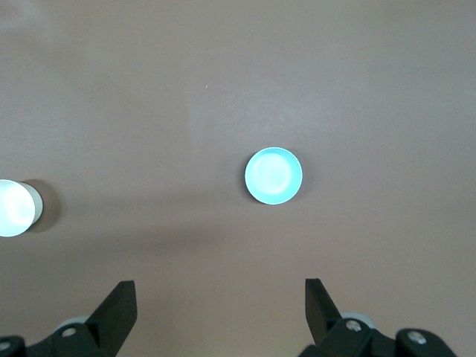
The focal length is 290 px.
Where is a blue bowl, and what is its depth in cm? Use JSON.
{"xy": [273, 172], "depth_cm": 63.9}
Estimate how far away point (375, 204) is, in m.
0.65
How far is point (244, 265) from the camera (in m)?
0.66
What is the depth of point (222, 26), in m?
0.60
